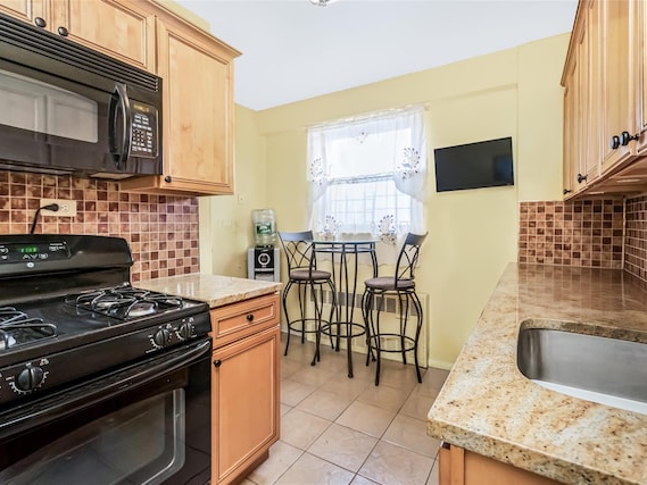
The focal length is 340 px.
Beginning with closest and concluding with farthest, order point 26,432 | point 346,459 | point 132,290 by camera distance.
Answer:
point 26,432, point 132,290, point 346,459

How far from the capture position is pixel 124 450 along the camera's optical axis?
106 centimetres

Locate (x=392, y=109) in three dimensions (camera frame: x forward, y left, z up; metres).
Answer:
(3.07, -0.62, 1.20)

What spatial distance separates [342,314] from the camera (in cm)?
343

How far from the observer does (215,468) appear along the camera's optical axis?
1377mm

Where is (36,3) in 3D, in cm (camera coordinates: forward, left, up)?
(116, 102, 85)

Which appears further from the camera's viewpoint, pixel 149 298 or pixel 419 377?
pixel 419 377

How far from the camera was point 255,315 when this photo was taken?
158 cm

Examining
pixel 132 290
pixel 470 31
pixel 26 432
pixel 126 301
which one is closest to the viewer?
pixel 26 432

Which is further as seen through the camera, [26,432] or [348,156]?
[348,156]

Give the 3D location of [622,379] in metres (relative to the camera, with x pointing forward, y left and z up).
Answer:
(1.06, -0.92, -0.42)

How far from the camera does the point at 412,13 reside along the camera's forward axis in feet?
6.82

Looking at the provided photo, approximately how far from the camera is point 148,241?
1.81 metres

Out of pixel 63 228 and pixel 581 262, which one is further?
pixel 581 262

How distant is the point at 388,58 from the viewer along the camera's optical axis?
8.74 feet

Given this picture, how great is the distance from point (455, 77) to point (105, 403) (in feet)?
10.1

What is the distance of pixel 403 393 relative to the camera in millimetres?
2483

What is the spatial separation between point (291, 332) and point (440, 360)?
1.57 meters

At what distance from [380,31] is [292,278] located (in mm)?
2070

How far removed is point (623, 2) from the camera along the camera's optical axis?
3.27ft

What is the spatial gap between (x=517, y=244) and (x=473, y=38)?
60.3 inches

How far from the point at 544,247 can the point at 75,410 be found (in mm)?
2826

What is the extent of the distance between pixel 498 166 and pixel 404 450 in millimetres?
2107
